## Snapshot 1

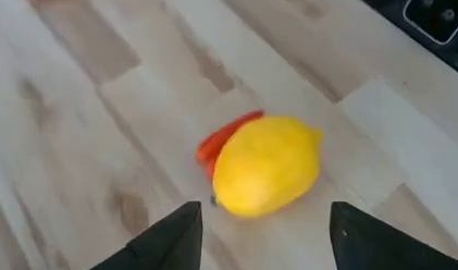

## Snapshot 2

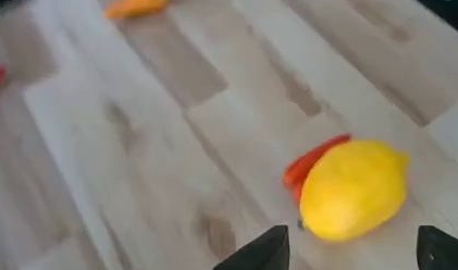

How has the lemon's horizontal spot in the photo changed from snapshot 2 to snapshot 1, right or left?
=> left
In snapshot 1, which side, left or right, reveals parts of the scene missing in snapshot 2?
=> right
